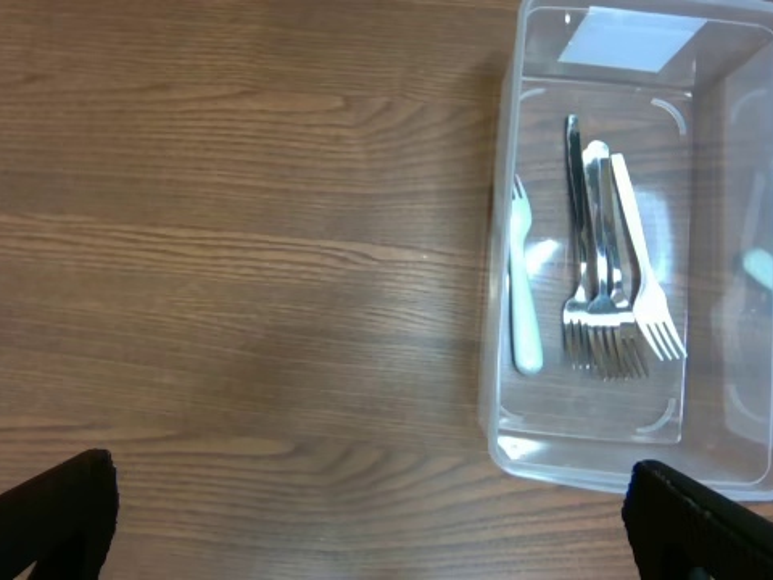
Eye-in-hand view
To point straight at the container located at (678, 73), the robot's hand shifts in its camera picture up.
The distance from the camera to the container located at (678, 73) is 411 mm.
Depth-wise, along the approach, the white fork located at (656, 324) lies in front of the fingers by 284 mm.
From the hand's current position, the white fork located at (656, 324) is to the right.
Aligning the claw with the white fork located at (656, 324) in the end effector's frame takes 220 mm right and 130 mm down.
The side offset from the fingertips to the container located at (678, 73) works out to 241 mm right.
